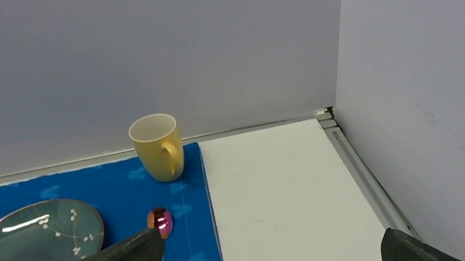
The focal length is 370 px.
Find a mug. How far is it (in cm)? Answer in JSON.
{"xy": [158, 146], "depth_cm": 59.1}
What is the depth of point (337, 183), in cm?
63.1
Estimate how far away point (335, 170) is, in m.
0.655
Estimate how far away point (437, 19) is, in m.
0.431
